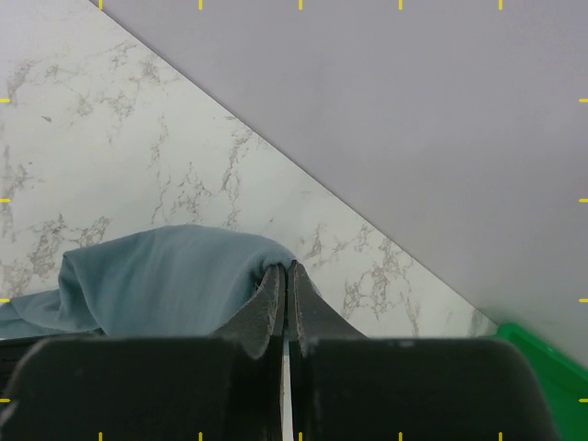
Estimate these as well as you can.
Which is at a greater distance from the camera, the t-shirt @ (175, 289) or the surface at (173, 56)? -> Between the surface at (173, 56) and the t-shirt @ (175, 289), the one that lies farther from the camera is the surface at (173, 56).
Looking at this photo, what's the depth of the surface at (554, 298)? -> The surface at (554, 298) appears at a camera distance of 41.6 cm.
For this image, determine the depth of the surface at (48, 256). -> Seen from the camera, the surface at (48, 256) lies at a depth of 39.0 cm.
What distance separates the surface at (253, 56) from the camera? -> From the viewpoint of this photo, the surface at (253, 56) is 41.2 cm away.
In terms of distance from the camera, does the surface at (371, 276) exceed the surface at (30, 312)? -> Yes
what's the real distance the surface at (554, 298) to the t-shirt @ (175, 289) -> The actual distance between the surface at (554, 298) and the t-shirt @ (175, 289) is close to 42.3 cm.
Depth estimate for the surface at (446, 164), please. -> From where the picture was taken, the surface at (446, 164) is about 36.5 cm away.
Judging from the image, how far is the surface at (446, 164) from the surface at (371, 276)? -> The surface at (371, 276) lies at a distance from the surface at (446, 164) of about 19.1 cm.
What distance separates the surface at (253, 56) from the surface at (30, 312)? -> The surface at (30, 312) lies at a distance from the surface at (253, 56) of about 35.4 cm.
